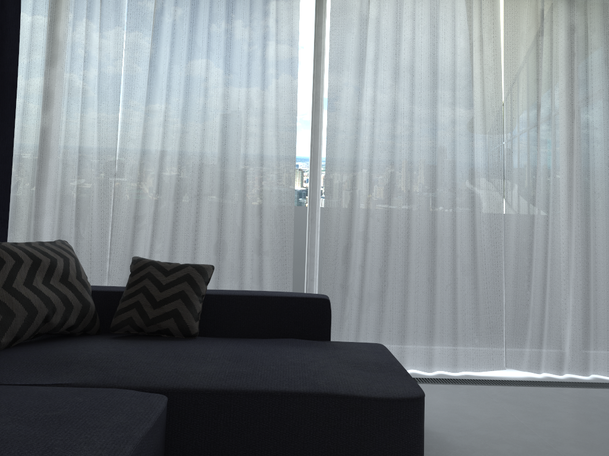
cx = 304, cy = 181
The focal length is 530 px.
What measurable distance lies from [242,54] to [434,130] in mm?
1309

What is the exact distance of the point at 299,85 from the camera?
135 inches

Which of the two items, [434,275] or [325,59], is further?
[325,59]

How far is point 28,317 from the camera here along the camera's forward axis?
6.92ft

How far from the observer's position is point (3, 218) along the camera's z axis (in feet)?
10.3

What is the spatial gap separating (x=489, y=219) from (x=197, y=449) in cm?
224

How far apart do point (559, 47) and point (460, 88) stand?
2.35ft

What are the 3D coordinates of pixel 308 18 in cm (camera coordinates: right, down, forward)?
(3, -108, 348)

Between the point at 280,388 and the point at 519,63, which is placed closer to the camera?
the point at 280,388

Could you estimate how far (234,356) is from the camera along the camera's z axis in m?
2.01

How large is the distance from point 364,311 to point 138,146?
1730 mm

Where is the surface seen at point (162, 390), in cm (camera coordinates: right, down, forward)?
(-46, 68, 169)

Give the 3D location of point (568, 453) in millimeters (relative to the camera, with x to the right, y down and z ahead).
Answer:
(1020, 1054, 2032)

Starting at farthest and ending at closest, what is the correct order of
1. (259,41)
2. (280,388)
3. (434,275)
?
(259,41)
(434,275)
(280,388)

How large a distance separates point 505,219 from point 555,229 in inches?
13.4

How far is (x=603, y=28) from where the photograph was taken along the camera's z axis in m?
3.35

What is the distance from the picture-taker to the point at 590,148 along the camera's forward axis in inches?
130

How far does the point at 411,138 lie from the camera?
10.7ft

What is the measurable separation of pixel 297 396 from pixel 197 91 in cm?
216

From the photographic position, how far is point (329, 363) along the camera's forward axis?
2.03 m

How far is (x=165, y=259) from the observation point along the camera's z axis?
3.21 metres

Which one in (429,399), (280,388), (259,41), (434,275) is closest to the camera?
(280,388)
